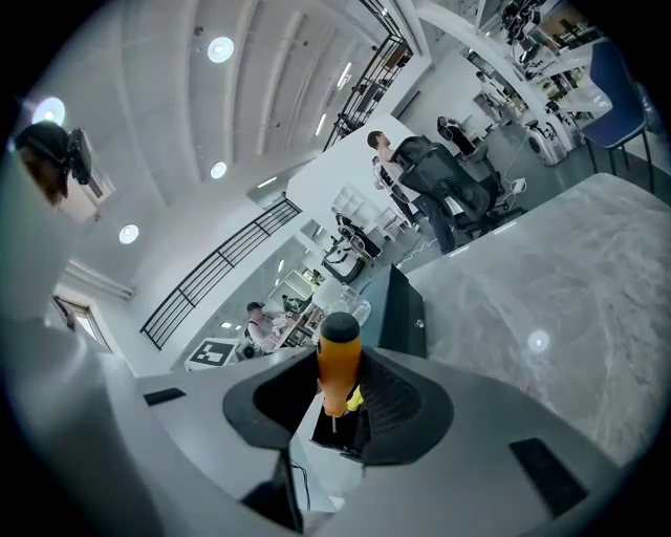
Question: Give me the range from the camera to the surface at <278, 134>.
Answer: 515 cm

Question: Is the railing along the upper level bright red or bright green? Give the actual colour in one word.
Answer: Black

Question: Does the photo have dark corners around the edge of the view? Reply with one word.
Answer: Yes

Question: How far does the surface at <305, 140> lie from the point of view of this shot?
Answer: 653 cm

Question: between the surface at <354, 145> and the surface at <450, 276> which is further from camera
Answer: The surface at <354, 145>

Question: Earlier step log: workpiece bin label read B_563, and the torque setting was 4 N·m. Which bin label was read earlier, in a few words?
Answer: Bin label B_563

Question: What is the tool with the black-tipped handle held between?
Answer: The gripper's dark jaws

Question: Who is nearer to the camera, the orange-handled screwdriver near <338, 362> or the surface at <382, 285>?
Answer: The orange-handled screwdriver near <338, 362>

